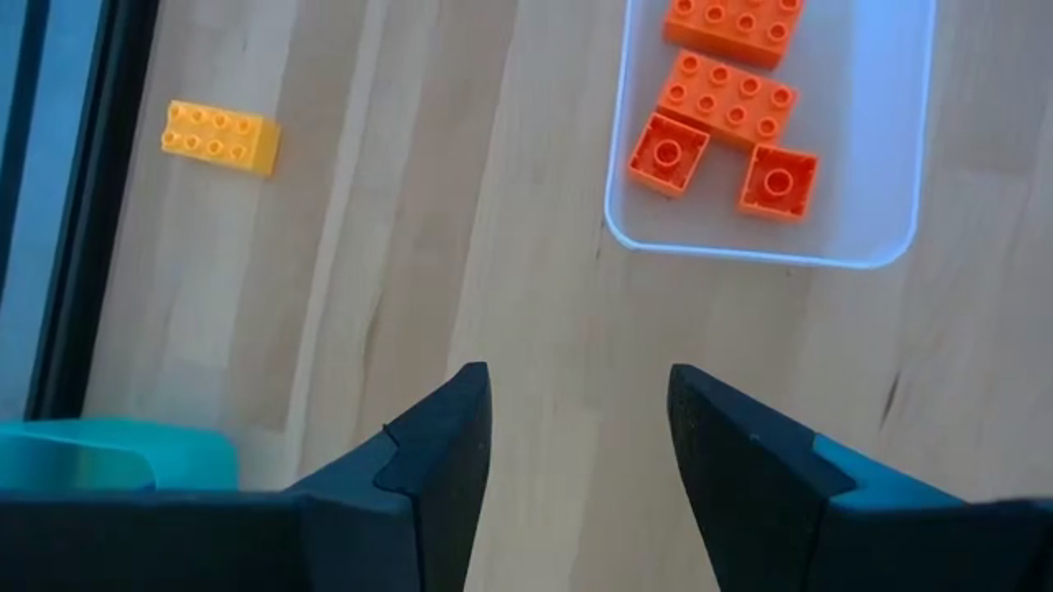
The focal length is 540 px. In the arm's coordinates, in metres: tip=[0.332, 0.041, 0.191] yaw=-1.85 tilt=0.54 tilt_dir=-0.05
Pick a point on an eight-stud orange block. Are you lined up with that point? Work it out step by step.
Eight-stud orange block: at (741, 30)
Going straight down, the gripper lands at: (598, 395)
Gap right in the picture ≈ 0.080 m
Gap up in the picture ≈ 0.186 m
Picture right, in the arm's axes = (cos(yaw), sin(yaw)) = (cos(-1.85), sin(-1.85)) = (-0.276, -0.961)
Picture up, in the arm's axes = (-sin(yaw), cos(yaw)) = (0.961, -0.276)
Move = gap right × picture right + gap up × picture up = 0.080 × (-0.276, -0.961) + 0.186 × (0.961, -0.276) = (0.157, -0.128) m
New position = tip + move = (0.332, 0.041) + (0.157, -0.128) = (0.489, -0.087) m
Length of the move = √(0.157² + (-0.128)²) = 0.203 m
Lined up (within 0.02 m)? 0.203 ≥ 0.02, so no
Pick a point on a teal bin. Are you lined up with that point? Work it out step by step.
Teal bin: at (83, 461)
Going straight down, the gripper lands at: (598, 395)
Gap right in the picture ≈ -0.335 m
Gap up in the picture ≈ -0.041 m
Picture right, in the arm's axes = (cos(yaw), sin(yaw)) = (cos(-1.85), sin(-1.85)) = (-0.276, -0.961)
Picture up, in the arm's axes = (-sin(yaw), cos(yaw)) = (0.961, -0.276)
Move = gap right × picture right + gap up × picture up = -0.335 × (-0.276, -0.961) + (-0.041) × (0.961, -0.276) = (0.053, 0.333) m
New position = tip + move = (0.332, 0.041) + (0.053, 0.333) = (0.385, 0.374) m
Length of the move = √(0.053² + 0.333²) = 0.337 m
Lined up (within 0.02 m)? 0.337 ≥ 0.02, so no
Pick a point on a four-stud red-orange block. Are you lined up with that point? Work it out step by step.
Four-stud red-orange block: at (670, 147)
Going straight down, the gripper lands at: (598, 395)
Gap right in the picture ≈ 0.041 m
Gap up in the picture ≈ 0.128 m
Picture right, in the arm's axes = (cos(yaw), sin(yaw)) = (cos(-1.85), sin(-1.85)) = (-0.276, -0.961)
Picture up, in the arm's axes = (-sin(yaw), cos(yaw)) = (0.961, -0.276)
Move = gap right × picture right + gap up × picture up = 0.041 × (-0.276, -0.961) + 0.128 × (0.961, -0.276) = (0.112, -0.075) m
New position = tip + move = (0.332, 0.041) + (0.112, -0.075) = (0.444, -0.034) m
Length of the move = √(0.112² + (-0.075)²) = 0.135 m
Lined up (within 0.02 m)? 0.135 ≥ 0.02, so no
